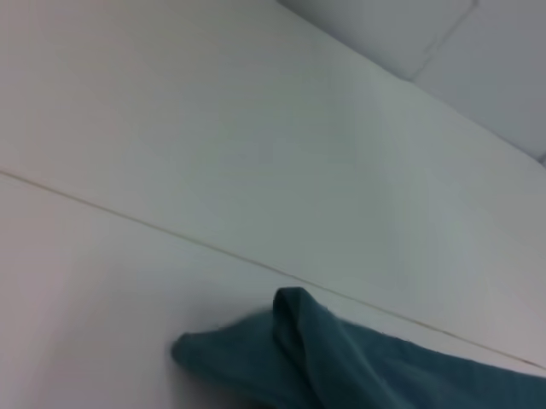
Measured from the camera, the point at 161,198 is 34.6 cm away.
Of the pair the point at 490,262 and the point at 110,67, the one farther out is the point at 490,262.
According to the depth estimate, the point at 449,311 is 45.4 cm from the camera.
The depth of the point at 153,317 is 27.9 cm.
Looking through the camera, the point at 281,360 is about 29.9 cm away.
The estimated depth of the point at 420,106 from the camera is 85.8 cm.
